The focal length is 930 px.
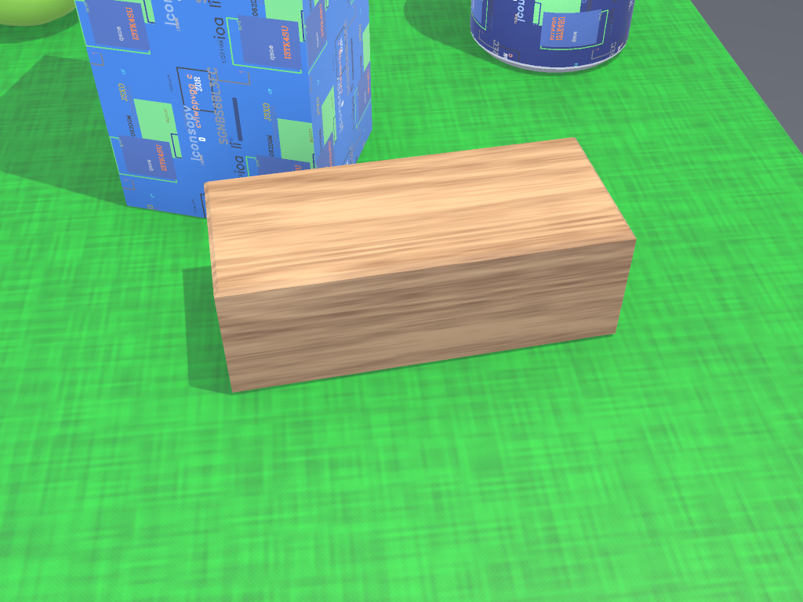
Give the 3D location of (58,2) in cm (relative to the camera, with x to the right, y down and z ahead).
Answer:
(-15.8, -13.8, 43.1)

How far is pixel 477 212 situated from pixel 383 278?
0.038 metres

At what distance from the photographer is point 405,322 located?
0.277 m

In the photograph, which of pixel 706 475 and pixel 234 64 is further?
pixel 234 64

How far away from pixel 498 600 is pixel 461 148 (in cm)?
19.8

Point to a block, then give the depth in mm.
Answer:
(413, 261), 264 mm

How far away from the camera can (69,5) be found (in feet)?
1.439

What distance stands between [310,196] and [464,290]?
0.184ft

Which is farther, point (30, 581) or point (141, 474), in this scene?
point (141, 474)

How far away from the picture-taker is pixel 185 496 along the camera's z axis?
0.257m

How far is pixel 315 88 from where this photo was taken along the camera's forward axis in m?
0.301

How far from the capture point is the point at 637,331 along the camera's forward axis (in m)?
0.303

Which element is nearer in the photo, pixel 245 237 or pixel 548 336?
pixel 245 237

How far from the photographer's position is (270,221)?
0.277m

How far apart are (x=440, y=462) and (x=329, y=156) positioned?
122 millimetres

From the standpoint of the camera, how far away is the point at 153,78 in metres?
0.307

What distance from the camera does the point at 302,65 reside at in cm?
28.9

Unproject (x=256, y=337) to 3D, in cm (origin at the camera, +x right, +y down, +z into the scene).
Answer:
(-4.2, 1.0, 26.9)
